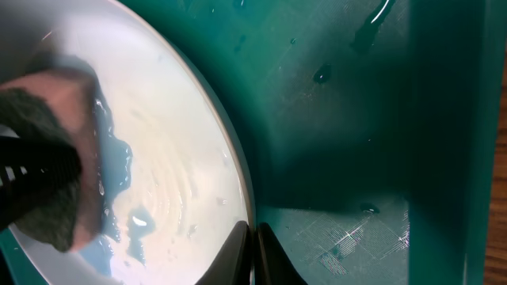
L/R of the sponge at column 48, row 198 w.r.t. gripper: left
the plate at column 174, row 166 depth along approach from the fingertips: 3.4 centimeters
gripper advance needed to reach the sponge at column 48, row 198: 3.4 centimeters
